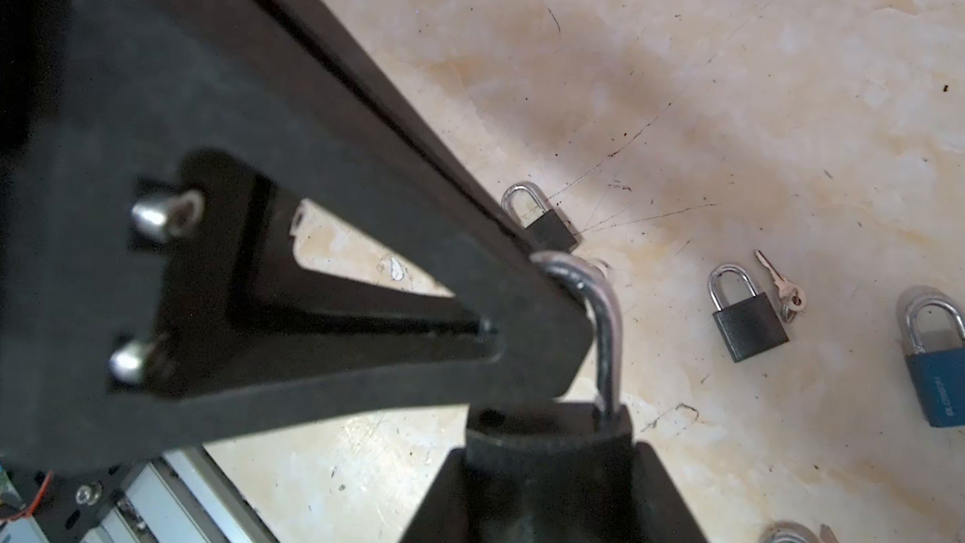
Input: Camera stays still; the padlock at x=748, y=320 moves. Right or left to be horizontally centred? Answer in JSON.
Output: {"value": "left"}
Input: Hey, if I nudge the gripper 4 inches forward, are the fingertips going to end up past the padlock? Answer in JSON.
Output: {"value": false}
